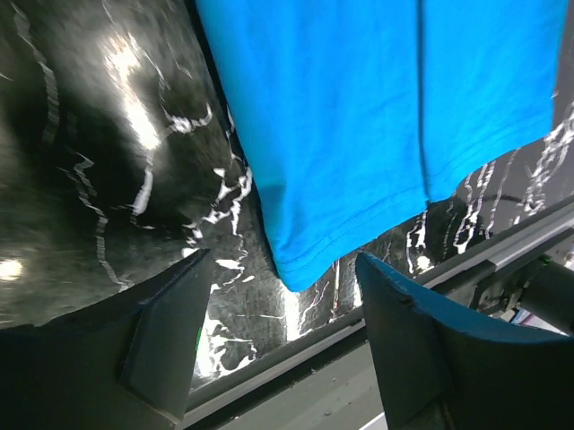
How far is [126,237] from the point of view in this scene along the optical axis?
5.47 inches

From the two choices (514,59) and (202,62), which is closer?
(202,62)

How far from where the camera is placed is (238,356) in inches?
8.01

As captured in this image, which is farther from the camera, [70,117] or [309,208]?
[309,208]

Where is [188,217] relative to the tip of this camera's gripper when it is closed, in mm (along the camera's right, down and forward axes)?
(-41, -20, 0)

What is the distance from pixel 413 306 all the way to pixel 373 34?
0.124 meters

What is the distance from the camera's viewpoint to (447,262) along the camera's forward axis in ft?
0.980

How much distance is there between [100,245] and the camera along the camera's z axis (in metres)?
0.135

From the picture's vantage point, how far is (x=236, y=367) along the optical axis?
207mm

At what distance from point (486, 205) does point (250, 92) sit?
0.241m

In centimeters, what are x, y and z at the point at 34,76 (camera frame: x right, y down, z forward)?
(-7.6, -4.2, 10.3)

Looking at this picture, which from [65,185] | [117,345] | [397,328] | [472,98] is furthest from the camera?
[472,98]

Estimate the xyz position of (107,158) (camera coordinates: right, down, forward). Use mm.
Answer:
(-64, -21, 123)

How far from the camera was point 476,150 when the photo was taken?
23.1cm

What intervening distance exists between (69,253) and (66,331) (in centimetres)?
7.7

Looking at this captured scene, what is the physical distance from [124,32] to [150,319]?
0.296ft

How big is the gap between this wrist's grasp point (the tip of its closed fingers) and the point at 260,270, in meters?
0.038

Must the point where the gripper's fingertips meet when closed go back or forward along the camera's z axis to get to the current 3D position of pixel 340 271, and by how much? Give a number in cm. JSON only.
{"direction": "forward", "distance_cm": 7.2}

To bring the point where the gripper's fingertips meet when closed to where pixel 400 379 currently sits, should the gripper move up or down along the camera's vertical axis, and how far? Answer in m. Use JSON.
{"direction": "down", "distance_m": 0.025}

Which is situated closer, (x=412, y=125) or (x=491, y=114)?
(x=412, y=125)

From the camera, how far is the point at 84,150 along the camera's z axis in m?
0.118

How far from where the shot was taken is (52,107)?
109 millimetres

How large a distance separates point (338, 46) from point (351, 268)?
133 mm

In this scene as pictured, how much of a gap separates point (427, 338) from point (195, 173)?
105 millimetres

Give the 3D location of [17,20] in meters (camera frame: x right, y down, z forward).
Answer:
(-0.075, -0.055, 0.097)

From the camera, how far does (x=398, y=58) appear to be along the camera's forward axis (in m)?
0.168

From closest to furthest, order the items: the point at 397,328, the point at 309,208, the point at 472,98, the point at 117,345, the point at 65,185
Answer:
the point at 117,345, the point at 397,328, the point at 65,185, the point at 309,208, the point at 472,98
